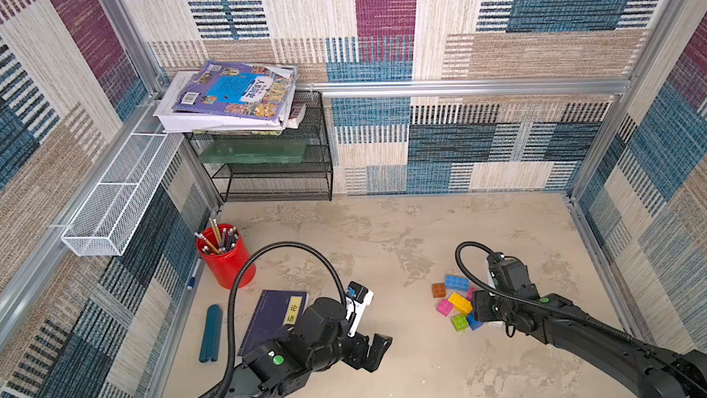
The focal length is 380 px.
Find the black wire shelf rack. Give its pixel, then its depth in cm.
(295, 161), 96.2 cm
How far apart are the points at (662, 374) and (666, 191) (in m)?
0.604
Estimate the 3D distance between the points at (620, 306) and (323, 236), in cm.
86.1
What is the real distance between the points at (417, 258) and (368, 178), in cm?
32.7
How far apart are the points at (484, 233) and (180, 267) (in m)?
0.895
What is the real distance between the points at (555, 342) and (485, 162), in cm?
70.6
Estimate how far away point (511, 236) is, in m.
1.131
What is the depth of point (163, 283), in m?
0.981
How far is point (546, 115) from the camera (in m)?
1.058
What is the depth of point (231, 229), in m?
0.933
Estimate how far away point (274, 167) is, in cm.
117.0
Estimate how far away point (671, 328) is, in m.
0.878
